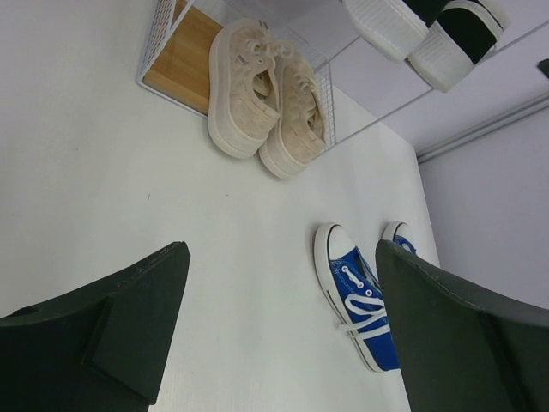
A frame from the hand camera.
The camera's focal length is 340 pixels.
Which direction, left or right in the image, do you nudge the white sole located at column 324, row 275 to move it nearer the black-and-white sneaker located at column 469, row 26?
right

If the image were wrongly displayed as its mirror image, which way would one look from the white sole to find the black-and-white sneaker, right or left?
left

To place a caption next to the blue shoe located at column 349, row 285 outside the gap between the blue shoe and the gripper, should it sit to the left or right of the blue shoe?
right

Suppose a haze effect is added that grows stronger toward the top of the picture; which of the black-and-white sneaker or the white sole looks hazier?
the black-and-white sneaker

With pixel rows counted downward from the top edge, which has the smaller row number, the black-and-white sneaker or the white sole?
the black-and-white sneaker

